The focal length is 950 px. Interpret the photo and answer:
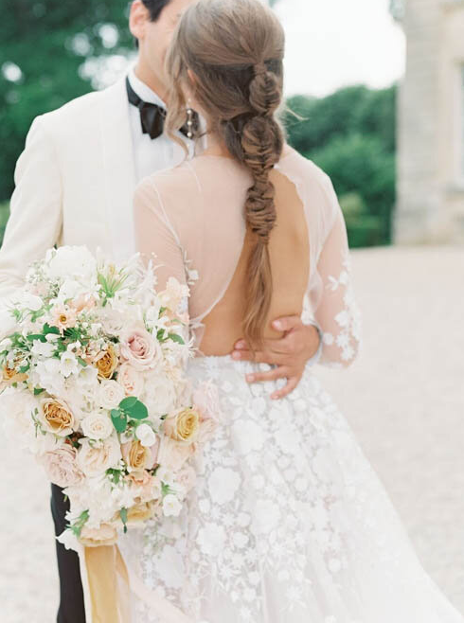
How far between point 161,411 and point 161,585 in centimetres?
42

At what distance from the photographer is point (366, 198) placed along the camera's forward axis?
22.4 m

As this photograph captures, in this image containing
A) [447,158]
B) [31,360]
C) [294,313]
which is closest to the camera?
[31,360]

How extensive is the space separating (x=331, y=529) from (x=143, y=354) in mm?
684

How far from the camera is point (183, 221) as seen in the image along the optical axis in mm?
1945

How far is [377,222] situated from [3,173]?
27.0 ft

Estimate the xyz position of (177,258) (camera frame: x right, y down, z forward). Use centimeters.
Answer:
(-11, -11, 195)

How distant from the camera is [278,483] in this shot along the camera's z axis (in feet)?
6.76

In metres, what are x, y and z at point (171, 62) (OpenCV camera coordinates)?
(-0.13, -0.52, 1.97)

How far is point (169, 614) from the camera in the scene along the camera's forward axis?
1.95 m

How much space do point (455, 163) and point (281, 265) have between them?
1726 centimetres

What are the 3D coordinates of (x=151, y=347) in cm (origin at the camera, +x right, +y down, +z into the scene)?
(-15, 7, 178)

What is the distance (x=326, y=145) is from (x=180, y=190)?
76.7 ft

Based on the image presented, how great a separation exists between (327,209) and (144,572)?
90cm

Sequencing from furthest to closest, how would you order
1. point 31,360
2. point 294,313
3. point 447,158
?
point 447,158, point 294,313, point 31,360

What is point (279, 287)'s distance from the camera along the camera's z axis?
6.91 feet

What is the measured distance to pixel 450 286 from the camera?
12.9 metres

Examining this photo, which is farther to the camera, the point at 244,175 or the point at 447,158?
the point at 447,158

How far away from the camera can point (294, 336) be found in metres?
2.16

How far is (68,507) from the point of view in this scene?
219cm

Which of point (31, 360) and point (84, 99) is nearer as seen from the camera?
point (31, 360)

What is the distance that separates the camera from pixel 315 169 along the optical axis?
216cm

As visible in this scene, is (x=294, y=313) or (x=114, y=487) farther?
(x=294, y=313)
